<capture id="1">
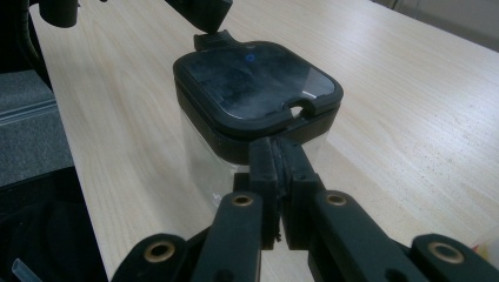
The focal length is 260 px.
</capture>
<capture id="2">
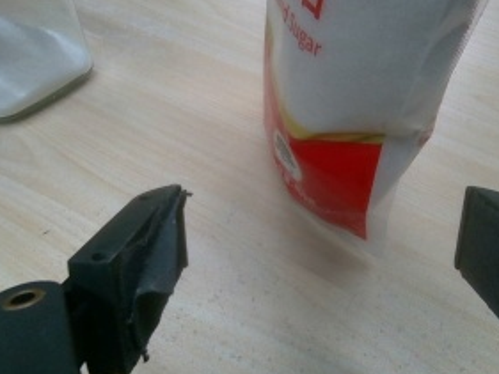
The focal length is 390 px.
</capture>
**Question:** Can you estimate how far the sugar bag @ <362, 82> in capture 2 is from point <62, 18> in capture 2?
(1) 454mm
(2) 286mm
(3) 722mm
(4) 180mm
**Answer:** (4)

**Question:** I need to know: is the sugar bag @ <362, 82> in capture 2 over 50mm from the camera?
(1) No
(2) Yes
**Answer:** (2)

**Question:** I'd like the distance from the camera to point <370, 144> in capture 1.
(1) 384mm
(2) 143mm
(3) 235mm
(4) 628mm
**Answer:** (3)

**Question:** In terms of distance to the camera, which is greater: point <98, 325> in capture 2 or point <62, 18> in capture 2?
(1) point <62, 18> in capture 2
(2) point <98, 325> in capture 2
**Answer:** (1)

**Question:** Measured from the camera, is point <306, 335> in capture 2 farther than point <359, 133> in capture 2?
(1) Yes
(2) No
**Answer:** (1)

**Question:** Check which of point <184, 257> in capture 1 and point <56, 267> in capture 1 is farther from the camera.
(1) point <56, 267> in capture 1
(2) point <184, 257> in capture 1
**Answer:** (1)

